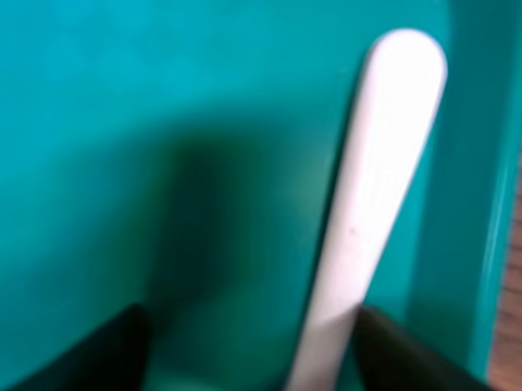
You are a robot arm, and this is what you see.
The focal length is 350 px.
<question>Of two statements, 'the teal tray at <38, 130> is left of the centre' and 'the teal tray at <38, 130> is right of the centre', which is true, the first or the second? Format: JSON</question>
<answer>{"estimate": "the first"}</answer>
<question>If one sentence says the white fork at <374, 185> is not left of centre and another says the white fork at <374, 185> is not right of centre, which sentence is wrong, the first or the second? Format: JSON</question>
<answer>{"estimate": "the second"}</answer>
